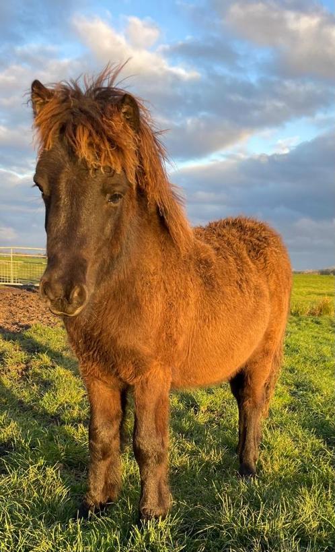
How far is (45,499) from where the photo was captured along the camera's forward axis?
3357 millimetres

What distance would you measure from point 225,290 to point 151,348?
117cm

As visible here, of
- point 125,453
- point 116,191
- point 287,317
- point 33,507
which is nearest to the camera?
point 116,191

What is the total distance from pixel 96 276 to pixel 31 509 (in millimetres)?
1951

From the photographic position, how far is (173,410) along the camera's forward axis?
590 cm

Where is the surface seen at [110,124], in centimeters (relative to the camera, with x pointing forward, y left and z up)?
(272, 38, 100)

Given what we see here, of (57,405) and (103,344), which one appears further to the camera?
(57,405)

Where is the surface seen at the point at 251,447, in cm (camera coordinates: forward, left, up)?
(443, -91, -185)

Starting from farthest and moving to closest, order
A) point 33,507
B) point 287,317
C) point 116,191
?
point 287,317 → point 33,507 → point 116,191

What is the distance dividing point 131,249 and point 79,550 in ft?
6.63

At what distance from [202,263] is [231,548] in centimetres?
220

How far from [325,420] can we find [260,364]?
178 cm

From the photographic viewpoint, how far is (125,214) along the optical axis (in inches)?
116

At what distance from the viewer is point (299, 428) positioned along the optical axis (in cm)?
540

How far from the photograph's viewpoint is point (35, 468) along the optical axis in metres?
3.70

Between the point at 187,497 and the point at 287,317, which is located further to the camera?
the point at 287,317

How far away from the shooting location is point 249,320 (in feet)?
13.7

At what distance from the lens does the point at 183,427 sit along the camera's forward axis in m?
5.18

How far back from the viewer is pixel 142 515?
313cm

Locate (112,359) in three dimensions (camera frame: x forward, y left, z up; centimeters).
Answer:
(306, 41, -62)

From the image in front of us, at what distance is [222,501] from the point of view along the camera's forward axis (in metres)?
3.26

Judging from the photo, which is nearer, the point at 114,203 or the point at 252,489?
the point at 114,203

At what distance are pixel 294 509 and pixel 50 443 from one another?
2543 mm
